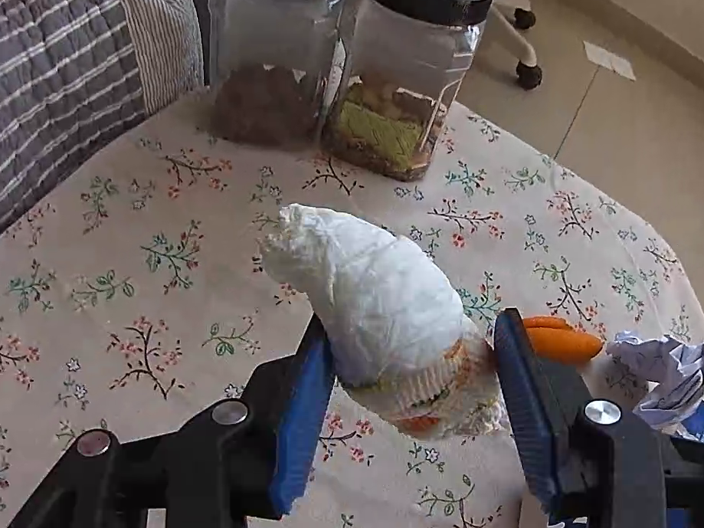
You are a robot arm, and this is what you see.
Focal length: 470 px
Prompt: Give a pixel on the flowered table, and its distance along the optical axis in cm. If something is missing from the image, reply 'can't see it'.
Response: (120,314), 25.0 centimeters

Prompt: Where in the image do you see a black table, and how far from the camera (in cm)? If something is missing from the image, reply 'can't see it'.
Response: can't see it

Prompt: Locate the crumpled pale blue paper and estimate the distance from the camera (cm). If something is missing from the image, reply 'can't see it'.
Response: (664,375), 26.6 centimeters

